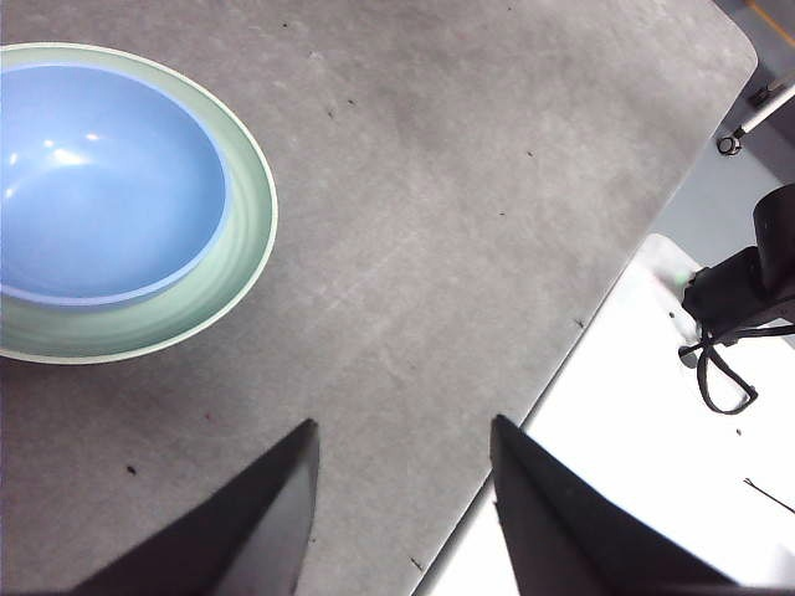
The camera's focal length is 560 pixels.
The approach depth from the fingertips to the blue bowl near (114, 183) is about 22.5 centimeters.
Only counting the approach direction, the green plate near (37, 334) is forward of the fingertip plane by 13.4 centimeters.
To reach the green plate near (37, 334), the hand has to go left.
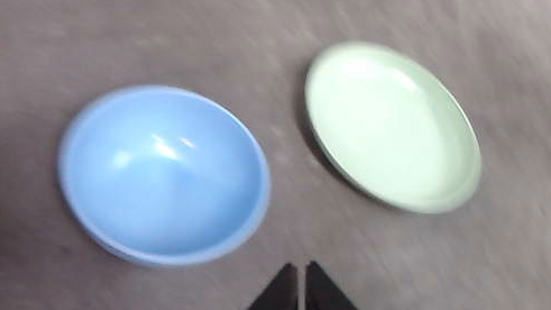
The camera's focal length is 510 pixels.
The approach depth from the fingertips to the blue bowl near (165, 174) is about 25.7 centimeters.
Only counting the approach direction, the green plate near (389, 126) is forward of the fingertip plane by 40.9 centimeters.
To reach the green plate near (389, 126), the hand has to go right.
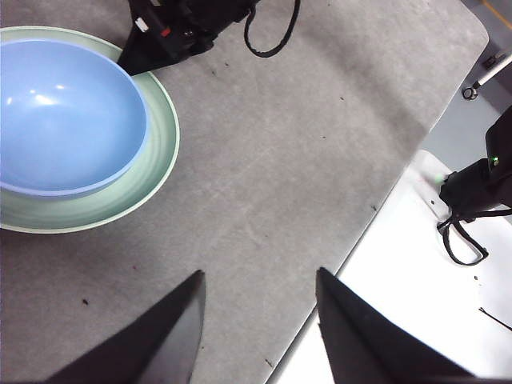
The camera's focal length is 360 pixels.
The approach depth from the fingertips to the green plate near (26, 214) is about 13.5 centimeters.
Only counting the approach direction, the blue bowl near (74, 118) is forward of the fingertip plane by 22.3 centimeters.
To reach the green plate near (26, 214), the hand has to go left.
